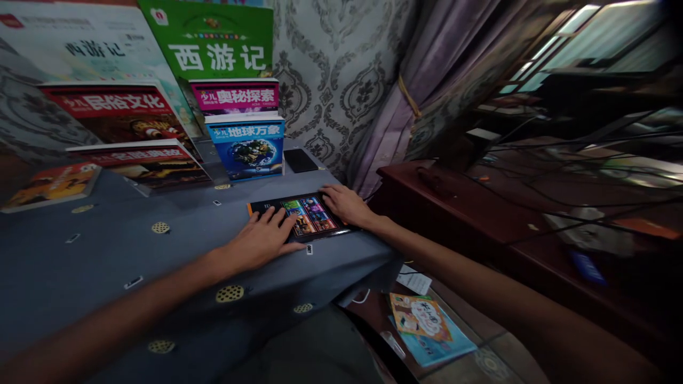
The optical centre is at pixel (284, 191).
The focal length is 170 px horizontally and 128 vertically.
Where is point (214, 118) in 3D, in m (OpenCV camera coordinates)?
(-0.131, -0.181, 0.315)

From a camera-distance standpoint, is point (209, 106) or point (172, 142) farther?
point (209, 106)

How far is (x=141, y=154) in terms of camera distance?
289mm

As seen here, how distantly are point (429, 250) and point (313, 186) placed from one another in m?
0.266

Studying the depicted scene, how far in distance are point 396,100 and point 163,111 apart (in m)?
0.855

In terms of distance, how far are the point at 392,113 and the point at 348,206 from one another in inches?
28.46

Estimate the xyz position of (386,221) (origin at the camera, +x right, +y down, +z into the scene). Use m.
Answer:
(0.186, 0.073, 0.307)

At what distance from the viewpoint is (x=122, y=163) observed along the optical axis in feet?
0.995

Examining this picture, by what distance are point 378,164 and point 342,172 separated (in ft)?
0.716

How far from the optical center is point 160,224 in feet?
1.157

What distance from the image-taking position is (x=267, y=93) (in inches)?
12.28

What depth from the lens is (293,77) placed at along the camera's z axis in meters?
0.570

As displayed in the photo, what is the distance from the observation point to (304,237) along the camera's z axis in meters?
0.315

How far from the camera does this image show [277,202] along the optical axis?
39.0cm

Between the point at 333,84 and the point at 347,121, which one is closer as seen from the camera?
the point at 333,84

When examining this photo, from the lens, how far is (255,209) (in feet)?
1.219

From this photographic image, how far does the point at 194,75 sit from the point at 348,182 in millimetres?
1041

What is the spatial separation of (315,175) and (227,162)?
234 millimetres

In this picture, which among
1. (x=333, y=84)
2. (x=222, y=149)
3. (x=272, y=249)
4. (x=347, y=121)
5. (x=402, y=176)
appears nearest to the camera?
(x=272, y=249)

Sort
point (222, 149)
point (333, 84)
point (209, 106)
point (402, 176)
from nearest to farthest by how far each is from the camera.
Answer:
point (209, 106)
point (222, 149)
point (402, 176)
point (333, 84)

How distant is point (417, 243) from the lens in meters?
0.268

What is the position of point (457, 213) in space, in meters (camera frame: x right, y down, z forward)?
(0.373, 0.063, 0.364)

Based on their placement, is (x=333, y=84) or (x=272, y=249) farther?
(x=333, y=84)
